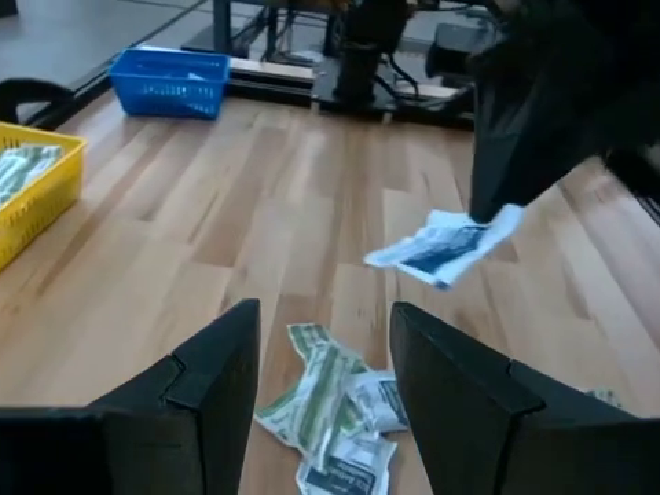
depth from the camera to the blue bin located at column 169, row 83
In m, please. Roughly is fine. Approximately 0.58 meters
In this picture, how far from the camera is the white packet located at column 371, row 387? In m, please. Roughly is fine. Approximately 0.30 meters
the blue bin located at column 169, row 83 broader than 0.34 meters Nope
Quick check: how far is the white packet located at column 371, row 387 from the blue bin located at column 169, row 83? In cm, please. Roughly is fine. Approximately 47 centimeters
